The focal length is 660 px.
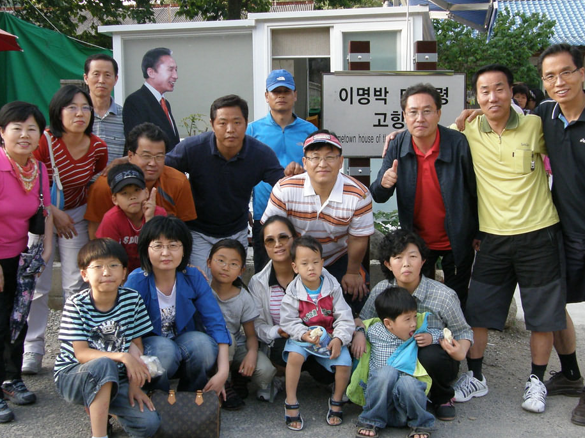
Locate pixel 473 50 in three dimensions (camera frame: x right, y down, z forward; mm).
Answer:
(2452, -2283, 8944)

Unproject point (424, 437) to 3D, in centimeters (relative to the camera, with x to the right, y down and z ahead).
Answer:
(62, 103, 316)

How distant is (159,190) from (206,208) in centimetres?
37

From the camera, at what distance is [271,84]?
4535 millimetres

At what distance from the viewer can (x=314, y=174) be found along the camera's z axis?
365cm

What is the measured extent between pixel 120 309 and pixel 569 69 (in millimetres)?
2534

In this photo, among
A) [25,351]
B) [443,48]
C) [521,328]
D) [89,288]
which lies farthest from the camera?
[443,48]

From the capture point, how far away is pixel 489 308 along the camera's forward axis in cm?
363

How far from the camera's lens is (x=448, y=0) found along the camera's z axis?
12260mm

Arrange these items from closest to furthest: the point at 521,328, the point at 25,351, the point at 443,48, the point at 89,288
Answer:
the point at 89,288
the point at 25,351
the point at 521,328
the point at 443,48

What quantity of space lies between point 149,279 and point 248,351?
0.67m

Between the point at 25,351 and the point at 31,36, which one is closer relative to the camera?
the point at 25,351

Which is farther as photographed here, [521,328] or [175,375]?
[521,328]

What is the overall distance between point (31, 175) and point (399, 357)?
2125 mm

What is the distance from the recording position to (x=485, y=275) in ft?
12.0

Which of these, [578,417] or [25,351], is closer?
[578,417]

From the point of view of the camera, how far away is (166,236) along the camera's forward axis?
332cm

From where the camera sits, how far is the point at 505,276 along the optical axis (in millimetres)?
3628

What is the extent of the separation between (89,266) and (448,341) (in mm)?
1797

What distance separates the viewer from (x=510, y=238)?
3.53m

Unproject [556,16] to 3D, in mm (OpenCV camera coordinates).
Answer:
(6656, -5116, 16601)

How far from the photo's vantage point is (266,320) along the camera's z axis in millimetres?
3685

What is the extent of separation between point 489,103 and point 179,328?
201 cm
